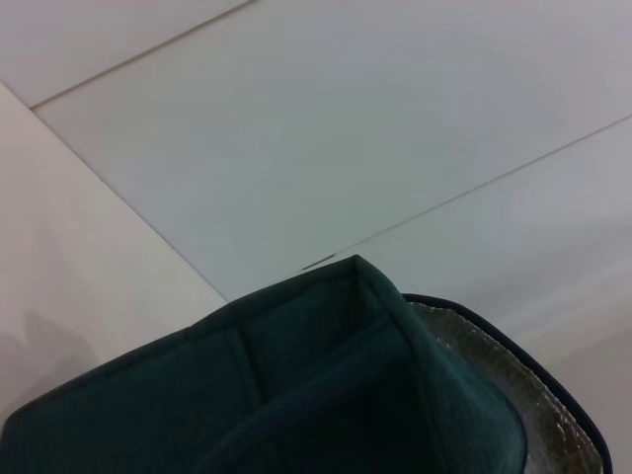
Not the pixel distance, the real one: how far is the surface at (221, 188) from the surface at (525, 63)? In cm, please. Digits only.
29.8
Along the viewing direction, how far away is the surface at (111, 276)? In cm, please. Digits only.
43.6
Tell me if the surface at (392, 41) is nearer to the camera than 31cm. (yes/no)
No.
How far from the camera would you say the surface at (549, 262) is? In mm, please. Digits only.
958
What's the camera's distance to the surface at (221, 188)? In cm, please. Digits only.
55.0
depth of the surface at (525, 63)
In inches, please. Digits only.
21.6
